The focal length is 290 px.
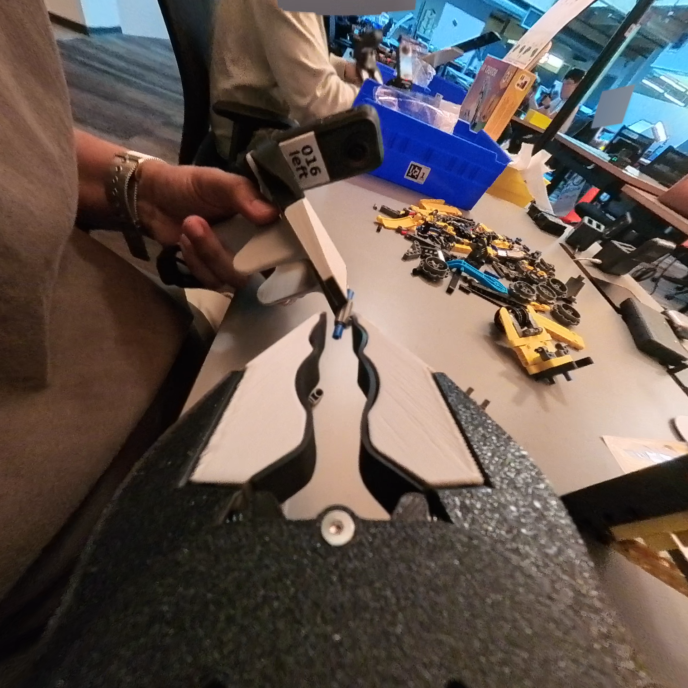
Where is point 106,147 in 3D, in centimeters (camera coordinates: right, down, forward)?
(-19.0, -15.8, 23.1)

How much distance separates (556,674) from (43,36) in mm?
294

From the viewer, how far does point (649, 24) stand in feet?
14.82

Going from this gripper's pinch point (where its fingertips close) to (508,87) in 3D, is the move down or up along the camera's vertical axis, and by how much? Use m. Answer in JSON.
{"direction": "up", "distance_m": 0.678}

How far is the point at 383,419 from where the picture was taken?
0.08 meters

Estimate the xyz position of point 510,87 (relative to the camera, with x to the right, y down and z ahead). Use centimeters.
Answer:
(45.0, -69.0, 77.8)

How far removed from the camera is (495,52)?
171.07 inches

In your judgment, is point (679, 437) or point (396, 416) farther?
point (679, 437)

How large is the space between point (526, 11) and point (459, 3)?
3.256 feet

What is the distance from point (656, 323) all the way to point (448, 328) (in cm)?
40.9

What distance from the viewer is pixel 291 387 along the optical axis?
8.9cm

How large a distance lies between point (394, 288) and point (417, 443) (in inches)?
11.11

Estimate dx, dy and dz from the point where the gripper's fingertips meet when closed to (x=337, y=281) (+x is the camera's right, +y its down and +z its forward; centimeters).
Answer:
(-0.4, -1.9, 0.1)

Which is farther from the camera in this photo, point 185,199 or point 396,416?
point 185,199

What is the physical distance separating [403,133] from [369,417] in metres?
0.56

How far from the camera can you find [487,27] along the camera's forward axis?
4.42 metres

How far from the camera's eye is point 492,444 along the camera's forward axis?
0.236 feet

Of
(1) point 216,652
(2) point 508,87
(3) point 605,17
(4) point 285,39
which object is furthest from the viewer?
(3) point 605,17

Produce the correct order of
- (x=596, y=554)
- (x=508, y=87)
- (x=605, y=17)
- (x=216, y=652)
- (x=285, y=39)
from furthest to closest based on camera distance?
(x=605, y=17), (x=508, y=87), (x=285, y=39), (x=596, y=554), (x=216, y=652)

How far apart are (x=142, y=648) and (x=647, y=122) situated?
7432 millimetres

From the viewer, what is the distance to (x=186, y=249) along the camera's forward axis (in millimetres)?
206

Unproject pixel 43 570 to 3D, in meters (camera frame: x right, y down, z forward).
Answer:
(-0.140, 0.105, 0.134)

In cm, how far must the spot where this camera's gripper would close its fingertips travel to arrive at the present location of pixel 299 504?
11.2

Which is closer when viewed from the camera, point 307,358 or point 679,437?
point 307,358

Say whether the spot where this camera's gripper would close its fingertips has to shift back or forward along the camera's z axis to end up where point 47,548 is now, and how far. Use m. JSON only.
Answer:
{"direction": "back", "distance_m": 0.019}

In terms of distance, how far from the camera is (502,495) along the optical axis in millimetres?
61

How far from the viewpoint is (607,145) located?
12.428 feet
